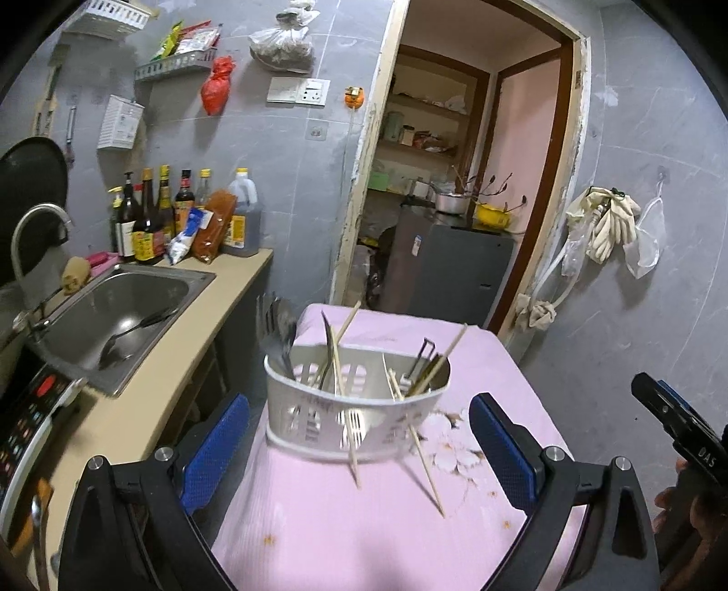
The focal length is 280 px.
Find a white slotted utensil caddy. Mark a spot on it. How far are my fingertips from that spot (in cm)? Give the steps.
Where the fingertips would meet: at (359, 389), depth ≈ 13.1 cm
White slotted utensil caddy: at (307, 425), depth ≈ 26.4 cm
Forward = object depth − fingertip depth = 26.4 − 13.1 = 13.3 cm
Right of the fingertips ≈ -5.3 cm
Down from the fingertips ≈ 7.5 cm
Distance = √(forward² + right² + down²) = √(13.3² + (-5.3)² + 7.5²) = 16.2 cm
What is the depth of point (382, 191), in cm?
190.1
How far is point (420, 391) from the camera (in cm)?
29.9
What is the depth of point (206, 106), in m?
0.525
